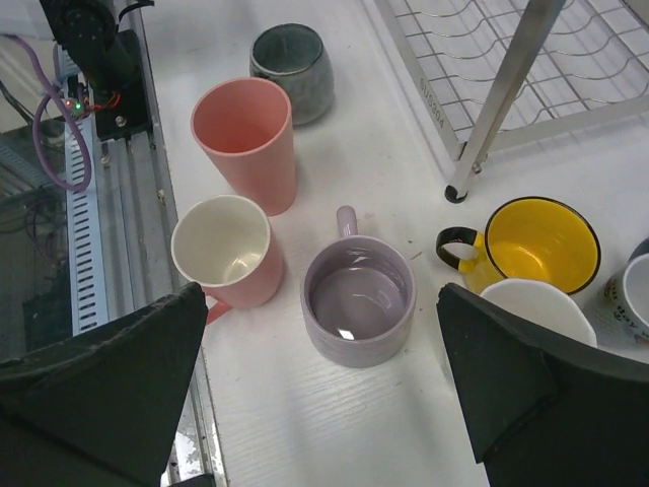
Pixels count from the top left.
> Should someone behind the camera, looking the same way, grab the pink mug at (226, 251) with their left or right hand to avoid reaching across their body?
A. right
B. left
B
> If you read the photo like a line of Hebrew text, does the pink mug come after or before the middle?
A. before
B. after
B
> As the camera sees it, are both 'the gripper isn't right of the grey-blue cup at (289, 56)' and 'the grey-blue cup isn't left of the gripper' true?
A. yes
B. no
B
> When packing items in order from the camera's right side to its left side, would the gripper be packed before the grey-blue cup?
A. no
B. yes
B
